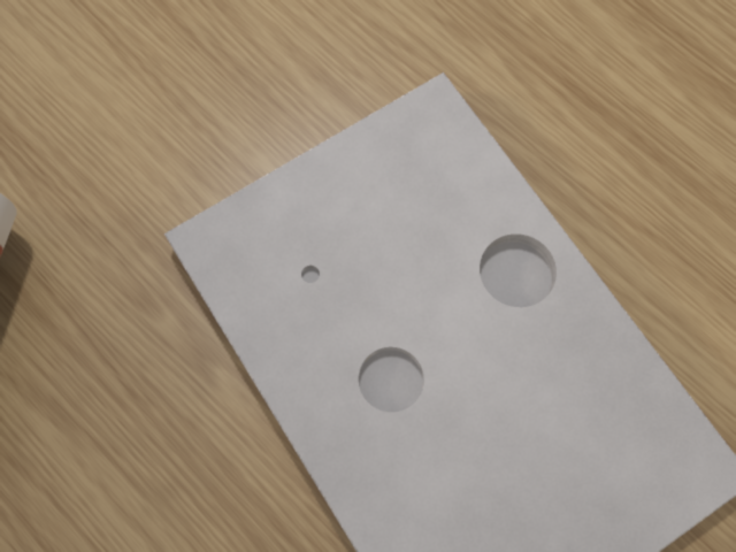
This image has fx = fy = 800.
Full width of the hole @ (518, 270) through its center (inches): 1
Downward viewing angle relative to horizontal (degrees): 73
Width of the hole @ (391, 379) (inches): 1
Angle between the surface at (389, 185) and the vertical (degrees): 90
